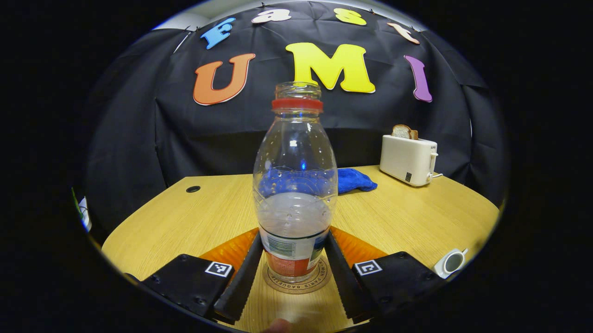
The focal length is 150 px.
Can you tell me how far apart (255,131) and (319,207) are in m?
0.465

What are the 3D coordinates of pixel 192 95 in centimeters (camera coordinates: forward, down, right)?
(43.8, -35.8, -43.4)

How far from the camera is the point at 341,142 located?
500 millimetres

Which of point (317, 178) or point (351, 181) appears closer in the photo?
point (317, 178)

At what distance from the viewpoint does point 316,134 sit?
0.293 ft

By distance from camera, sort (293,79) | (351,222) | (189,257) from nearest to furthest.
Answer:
(189,257), (351,222), (293,79)

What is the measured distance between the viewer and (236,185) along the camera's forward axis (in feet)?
1.369

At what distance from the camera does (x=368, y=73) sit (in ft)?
1.345

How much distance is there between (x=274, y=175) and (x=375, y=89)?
0.592m

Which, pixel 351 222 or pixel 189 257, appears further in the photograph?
pixel 351 222

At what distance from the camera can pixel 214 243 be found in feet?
0.599

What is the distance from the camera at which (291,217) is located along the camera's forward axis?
89 mm

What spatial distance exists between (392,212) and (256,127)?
0.494 metres

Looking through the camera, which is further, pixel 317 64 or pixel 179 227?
pixel 317 64

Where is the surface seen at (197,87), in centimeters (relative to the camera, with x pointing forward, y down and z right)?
(43.0, -39.9, -41.5)

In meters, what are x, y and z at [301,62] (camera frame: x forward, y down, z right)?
(0.412, -0.455, 0.022)

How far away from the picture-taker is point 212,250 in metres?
0.086

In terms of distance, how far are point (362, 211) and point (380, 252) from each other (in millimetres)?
201

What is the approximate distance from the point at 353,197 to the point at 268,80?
20.10 inches

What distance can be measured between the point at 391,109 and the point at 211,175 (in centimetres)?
79.4

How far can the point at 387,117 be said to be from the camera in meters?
0.463

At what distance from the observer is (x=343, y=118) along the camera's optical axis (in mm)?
472

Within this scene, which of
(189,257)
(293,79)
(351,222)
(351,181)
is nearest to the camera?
(189,257)
